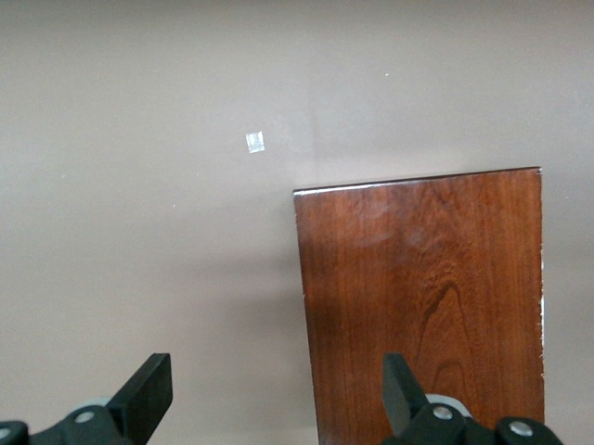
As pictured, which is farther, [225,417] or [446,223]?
[225,417]

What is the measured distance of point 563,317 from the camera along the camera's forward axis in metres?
0.602

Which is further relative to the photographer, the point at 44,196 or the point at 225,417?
the point at 225,417

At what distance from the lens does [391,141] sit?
567 mm

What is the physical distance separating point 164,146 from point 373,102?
0.337m

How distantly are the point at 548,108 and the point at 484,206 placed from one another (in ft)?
1.038

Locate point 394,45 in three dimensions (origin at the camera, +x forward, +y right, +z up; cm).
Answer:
(54.8, 14.6, 27.7)

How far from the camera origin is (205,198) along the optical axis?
582 mm

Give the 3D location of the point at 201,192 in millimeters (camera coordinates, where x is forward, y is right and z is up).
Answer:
(580, -158, 55)

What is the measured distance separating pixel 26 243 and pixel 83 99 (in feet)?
0.844

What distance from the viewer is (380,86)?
1.824 feet

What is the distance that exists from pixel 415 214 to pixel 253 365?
15.93 inches

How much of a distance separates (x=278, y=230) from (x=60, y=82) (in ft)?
1.358

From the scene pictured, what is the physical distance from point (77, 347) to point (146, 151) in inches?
14.17

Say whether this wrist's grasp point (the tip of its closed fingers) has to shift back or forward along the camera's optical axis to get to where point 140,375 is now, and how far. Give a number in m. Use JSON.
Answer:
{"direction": "back", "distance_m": 0.034}

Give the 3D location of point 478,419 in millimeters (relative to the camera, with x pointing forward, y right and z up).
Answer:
(404, 203, -219)

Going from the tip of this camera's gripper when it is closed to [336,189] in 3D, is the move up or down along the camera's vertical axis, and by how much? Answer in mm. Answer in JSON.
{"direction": "up", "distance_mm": 100}

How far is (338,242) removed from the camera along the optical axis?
1.238 feet

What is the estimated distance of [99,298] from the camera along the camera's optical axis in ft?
1.985

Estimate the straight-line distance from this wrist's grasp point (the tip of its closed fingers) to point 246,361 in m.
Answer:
0.491

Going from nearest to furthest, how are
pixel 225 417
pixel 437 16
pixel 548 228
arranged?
pixel 437 16 < pixel 548 228 < pixel 225 417

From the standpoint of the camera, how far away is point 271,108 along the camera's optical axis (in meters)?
0.562

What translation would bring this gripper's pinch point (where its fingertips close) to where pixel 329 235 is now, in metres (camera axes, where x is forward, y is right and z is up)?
(0.212, 0.041, 0.053)

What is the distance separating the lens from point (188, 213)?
1.920 ft

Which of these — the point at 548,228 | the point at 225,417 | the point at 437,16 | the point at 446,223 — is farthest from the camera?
the point at 225,417

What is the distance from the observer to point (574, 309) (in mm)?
599
